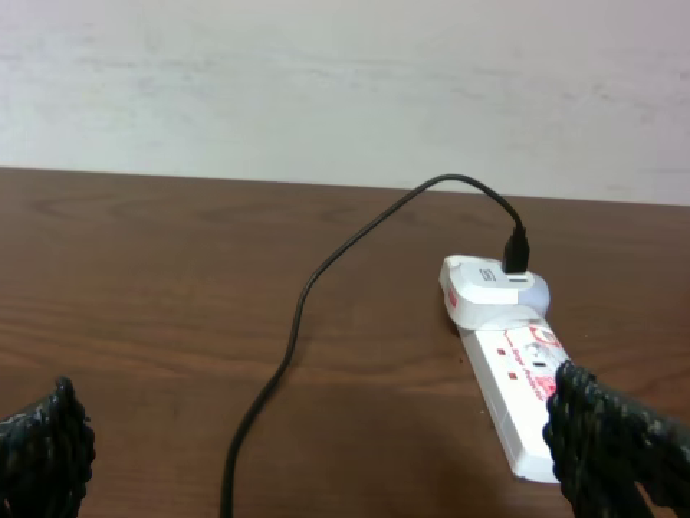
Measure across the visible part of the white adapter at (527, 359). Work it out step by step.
Actual span ≈ 6.5 cm
Endpoints: (478, 379), (561, 346)
Apparent span = √((561 - 478)² + (379 - 346)²) = 89 px
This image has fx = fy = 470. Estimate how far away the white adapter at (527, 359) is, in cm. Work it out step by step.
Depth = focal length · actual span / apparent span = 470 · 6.5 / 89 = 34.3 cm
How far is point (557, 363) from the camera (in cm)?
30.9
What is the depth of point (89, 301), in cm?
38.9
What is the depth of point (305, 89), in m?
0.55
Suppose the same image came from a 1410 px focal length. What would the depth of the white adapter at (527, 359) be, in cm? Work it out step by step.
Depth = focal length · actual span / apparent span = 1410 · 6.5 / 89 = 103.0 cm
